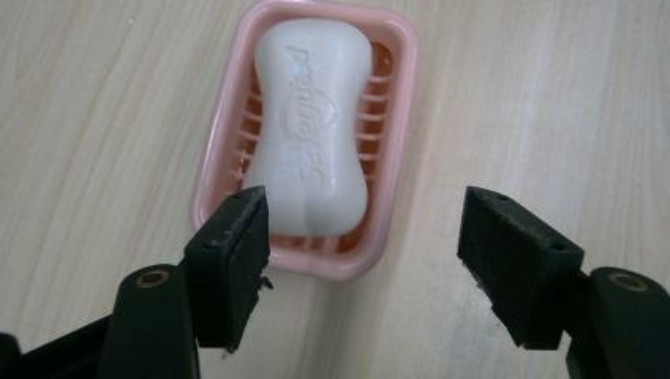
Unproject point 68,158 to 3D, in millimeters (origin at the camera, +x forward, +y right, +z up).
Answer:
(186, -146, 17)

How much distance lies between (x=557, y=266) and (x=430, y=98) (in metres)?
0.129

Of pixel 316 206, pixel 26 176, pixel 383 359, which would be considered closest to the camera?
pixel 316 206

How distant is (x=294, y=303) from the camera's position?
168 millimetres

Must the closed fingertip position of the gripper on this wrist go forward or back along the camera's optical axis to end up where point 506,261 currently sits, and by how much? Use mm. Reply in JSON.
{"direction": "back", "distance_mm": 34}

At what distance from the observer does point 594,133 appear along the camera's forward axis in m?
0.173

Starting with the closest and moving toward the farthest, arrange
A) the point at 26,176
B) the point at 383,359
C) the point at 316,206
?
1. the point at 316,206
2. the point at 383,359
3. the point at 26,176

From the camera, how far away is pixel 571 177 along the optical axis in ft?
0.559

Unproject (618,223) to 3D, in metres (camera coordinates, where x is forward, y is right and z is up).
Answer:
(0.166, 0.138, -0.016)

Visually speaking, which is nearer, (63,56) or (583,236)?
(583,236)

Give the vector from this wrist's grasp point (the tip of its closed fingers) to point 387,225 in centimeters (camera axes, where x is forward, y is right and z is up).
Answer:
(2.7, 1.2, -0.7)

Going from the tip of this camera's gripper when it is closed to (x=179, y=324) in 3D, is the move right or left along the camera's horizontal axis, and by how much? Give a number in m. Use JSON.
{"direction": "left", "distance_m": 0.035}

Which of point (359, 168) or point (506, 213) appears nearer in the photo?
point (506, 213)

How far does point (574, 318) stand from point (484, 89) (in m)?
0.139

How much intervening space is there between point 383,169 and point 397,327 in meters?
0.078

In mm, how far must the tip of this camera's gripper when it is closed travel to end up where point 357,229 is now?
34

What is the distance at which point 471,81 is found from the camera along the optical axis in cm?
18.0

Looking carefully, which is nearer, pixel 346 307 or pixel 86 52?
pixel 346 307

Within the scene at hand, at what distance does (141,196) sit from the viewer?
0.181m

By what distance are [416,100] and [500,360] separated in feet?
0.438

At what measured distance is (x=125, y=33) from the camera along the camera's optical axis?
194mm

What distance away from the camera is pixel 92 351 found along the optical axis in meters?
0.061

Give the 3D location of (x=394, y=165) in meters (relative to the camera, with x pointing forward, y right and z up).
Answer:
(0.144, 0.025, 0.010)

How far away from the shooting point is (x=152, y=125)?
0.186 meters

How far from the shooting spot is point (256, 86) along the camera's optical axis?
16.6cm

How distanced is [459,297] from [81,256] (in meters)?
0.193

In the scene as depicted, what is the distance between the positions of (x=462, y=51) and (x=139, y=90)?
0.582 ft
